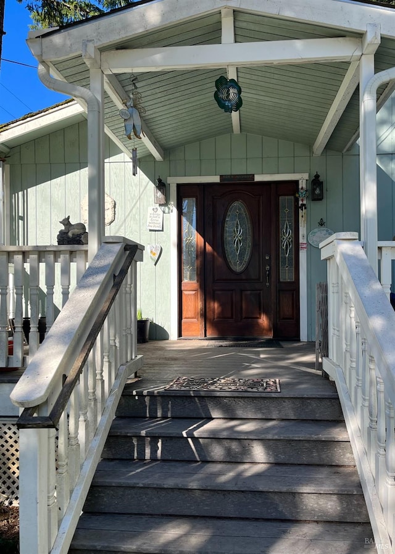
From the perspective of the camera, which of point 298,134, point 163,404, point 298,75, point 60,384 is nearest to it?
point 60,384

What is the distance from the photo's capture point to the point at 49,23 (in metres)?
7.06

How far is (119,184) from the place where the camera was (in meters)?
6.10

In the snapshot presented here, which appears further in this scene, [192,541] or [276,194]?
[276,194]

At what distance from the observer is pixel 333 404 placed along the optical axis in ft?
9.80

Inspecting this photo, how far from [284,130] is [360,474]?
407cm

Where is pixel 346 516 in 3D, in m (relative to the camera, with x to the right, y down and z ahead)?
(0.71, 1.15, 2.38)

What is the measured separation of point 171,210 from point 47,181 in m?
1.57

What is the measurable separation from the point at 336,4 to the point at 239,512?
315cm

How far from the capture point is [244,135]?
597 centimetres

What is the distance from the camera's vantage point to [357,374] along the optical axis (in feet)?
8.66

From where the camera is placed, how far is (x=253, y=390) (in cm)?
313

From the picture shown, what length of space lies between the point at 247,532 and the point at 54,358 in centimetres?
120

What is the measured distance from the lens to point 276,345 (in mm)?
5395

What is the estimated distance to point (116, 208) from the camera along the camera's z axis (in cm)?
610

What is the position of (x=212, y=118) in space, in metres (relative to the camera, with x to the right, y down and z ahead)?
(0.16, -1.72, 5.40)

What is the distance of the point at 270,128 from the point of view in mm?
5605

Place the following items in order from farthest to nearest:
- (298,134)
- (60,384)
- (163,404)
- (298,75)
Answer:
(298,134) → (298,75) → (163,404) → (60,384)

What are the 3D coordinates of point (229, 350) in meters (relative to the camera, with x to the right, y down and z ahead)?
(0.32, 0.74, 5.00)

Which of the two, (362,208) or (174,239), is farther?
(174,239)

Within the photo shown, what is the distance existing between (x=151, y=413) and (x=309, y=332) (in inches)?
125

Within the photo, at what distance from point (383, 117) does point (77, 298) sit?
183 inches

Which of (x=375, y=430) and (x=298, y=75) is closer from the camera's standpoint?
(x=375, y=430)
